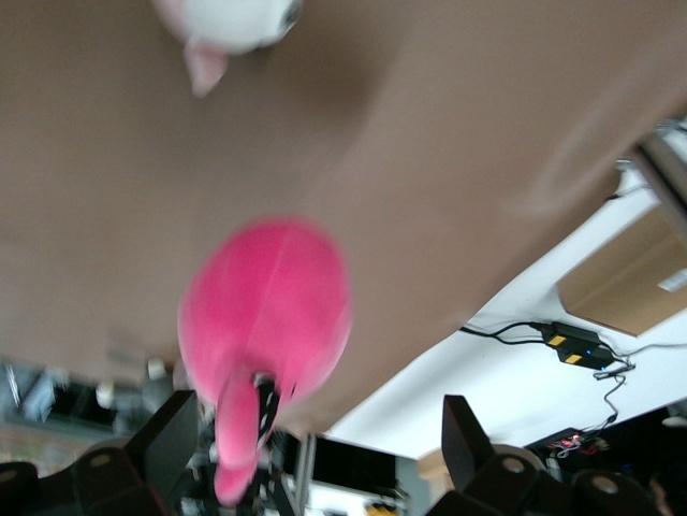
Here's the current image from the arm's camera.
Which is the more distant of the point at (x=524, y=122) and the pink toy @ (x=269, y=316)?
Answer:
the point at (x=524, y=122)
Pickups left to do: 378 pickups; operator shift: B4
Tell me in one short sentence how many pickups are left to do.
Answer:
There are 378 pickups left to do.
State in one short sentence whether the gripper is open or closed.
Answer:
The gripper is open, with its two black fingers set apart.
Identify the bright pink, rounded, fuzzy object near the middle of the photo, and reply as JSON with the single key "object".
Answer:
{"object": "plush toy"}
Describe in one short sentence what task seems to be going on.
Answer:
The gripper seems to be handling or reaching for soft toys on a brown surface.
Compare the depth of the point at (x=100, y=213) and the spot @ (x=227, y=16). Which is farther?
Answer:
the point at (x=100, y=213)
